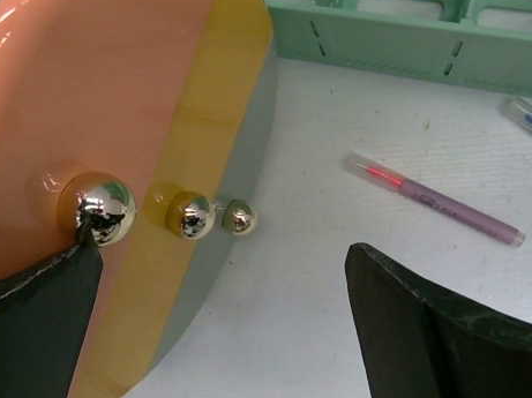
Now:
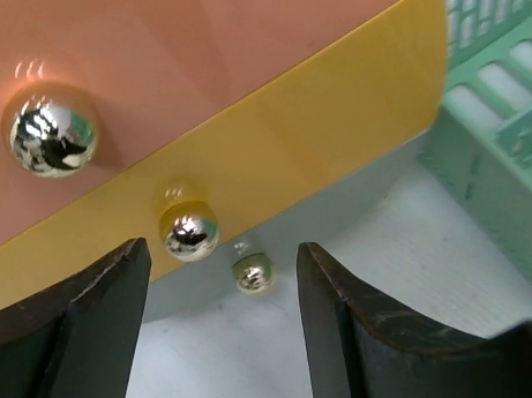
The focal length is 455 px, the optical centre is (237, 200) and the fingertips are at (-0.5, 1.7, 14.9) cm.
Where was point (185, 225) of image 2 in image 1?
[186, 213]
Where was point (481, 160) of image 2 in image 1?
[316, 22]
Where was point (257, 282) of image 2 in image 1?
[246, 221]
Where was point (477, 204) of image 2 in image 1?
[333, 53]
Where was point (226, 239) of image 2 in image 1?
[212, 204]
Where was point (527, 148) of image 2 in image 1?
out of view
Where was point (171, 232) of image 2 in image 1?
[181, 224]
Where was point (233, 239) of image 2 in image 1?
[213, 202]
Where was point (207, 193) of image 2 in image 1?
[179, 184]
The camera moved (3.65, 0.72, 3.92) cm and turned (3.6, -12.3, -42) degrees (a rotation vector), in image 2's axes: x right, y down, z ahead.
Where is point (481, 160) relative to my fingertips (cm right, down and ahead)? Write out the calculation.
In image 1: (316, 22)
Lens distortion: small
Corrected for the turn = (316, 22) rotated by (-3.6, 12.3, 42) degrees = (510, 178)
Shift in x = 510 - 481 = 29 px
Pixels from centre = 510 - 237 = 273 px
Depth = (focal length × move right - pixels from centre × move ahead) / shift = (455 × 3.65 - 273 × 3.92) / 29 = (1660.75 - 1070.16) / 29 = 590.59 / 29 = 20.4 cm
Right of the camera = (x - centre x) × depth / focal length = (481 - 237) × 20.4 / 455 = 10.9 cm
Down from the camera = (y - centre y) × depth / focal length = (160 - 200) × 20.4 / 455 = -1.8 cm
From the fingertips = (right, down, depth) - fingertips = (10.9, -1.8, 20.4) - (-0.5, 1.7, 14.9) = (11.4, -3.5, 5.5) cm
Between the fingers? no
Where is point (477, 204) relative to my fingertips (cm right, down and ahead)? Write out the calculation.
In image 1: (333, 53)
Lens distortion: small
Corrected for the turn = (333, 53) rotated by (-3.6, 12.3, 42) degrees = (503, 215)
Shift in x = 503 - 477 = 26 px
Pixels from centre = 503 - 237 = 266 px
Depth = (focal length × move right - pixels from centre × move ahead) / shift = (455 × 3.65 - 266 × 3.92) / 26 = (1660.75 - 1042.72) / 26 = 618.03 / 26 = 23.8 cm
Right of the camera = (x - centre x) × depth / focal length = (477 - 237) × 23.8 / 455 = 12.6 cm
Down from the camera = (y - centre y) × depth / focal length = (204 - 200) × 23.8 / 455 = 0.2 cm
From the fingertips = (right, down, depth) - fingertips = (12.6, 0.2, 23.8) - (-0.5, 1.7, 14.9) = (13.1, -1.5, 8.9) cm
Between the fingers? no
